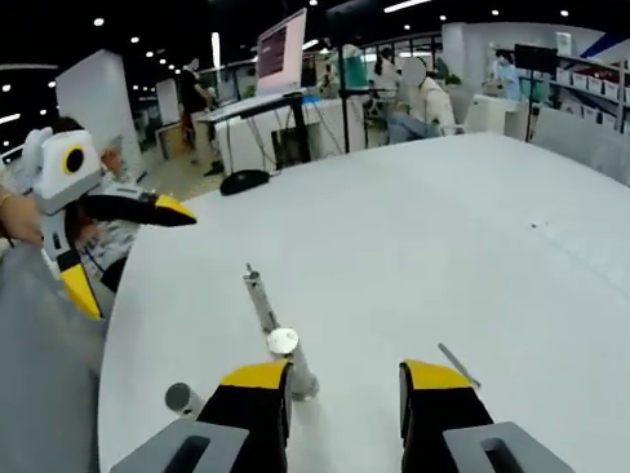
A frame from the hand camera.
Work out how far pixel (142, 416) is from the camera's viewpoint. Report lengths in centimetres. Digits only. 16.1
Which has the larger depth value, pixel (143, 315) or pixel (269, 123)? pixel (269, 123)
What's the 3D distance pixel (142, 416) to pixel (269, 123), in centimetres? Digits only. 203.8
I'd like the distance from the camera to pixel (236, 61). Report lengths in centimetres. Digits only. 444.9
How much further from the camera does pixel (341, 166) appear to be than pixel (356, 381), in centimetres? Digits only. 42.2
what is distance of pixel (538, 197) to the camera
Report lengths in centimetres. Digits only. 38.5
